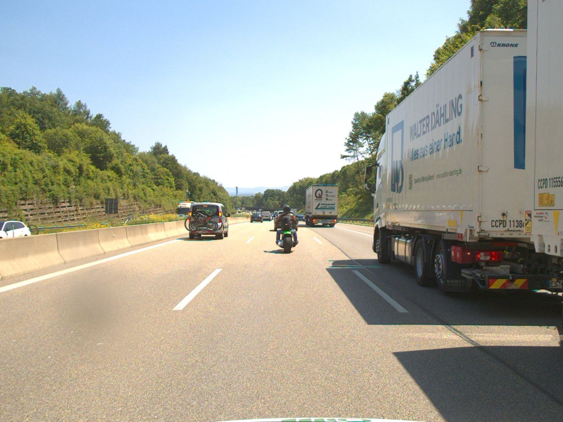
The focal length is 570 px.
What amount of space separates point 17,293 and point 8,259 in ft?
8.40

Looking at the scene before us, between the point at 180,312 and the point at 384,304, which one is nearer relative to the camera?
the point at 180,312

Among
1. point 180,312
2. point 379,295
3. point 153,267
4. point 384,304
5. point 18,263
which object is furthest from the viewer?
point 153,267

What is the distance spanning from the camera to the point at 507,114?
24.5 feet

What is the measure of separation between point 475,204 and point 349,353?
3.54 m

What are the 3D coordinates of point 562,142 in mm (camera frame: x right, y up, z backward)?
(2934, 681, -5846)

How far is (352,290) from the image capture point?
10835mm

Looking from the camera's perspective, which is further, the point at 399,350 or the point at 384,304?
the point at 384,304

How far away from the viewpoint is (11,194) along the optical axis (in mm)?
62105

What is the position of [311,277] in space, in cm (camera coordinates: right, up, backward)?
(67, -144, -1282)

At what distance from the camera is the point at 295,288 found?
1111cm

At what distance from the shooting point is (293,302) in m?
9.43

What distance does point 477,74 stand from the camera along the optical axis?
8.37 meters

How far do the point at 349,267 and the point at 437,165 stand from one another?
535 cm

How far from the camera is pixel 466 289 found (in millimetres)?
9079

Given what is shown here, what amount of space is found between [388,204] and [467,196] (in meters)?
6.64

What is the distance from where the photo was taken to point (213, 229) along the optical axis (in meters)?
28.2

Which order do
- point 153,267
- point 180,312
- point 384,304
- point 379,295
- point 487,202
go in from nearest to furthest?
point 487,202 < point 180,312 < point 384,304 < point 379,295 < point 153,267

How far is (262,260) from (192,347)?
10.9 m

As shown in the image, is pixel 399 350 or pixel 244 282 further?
pixel 244 282

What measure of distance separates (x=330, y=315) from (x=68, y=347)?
12.0 feet

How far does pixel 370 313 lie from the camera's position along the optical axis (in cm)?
847

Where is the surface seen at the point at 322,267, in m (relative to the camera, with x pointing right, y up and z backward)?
(1.10, -1.44, -15.17)
